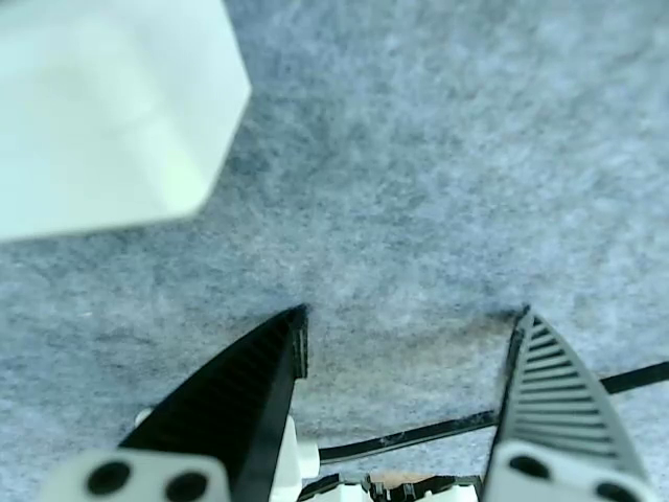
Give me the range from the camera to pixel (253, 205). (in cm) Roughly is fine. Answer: 9 cm
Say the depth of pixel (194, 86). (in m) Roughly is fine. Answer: 0.05 m
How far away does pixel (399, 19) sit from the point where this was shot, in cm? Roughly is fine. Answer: 7 cm
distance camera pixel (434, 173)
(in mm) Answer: 87 mm
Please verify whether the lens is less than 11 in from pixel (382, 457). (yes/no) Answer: Yes
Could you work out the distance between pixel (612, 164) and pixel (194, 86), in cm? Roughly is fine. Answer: 8 cm
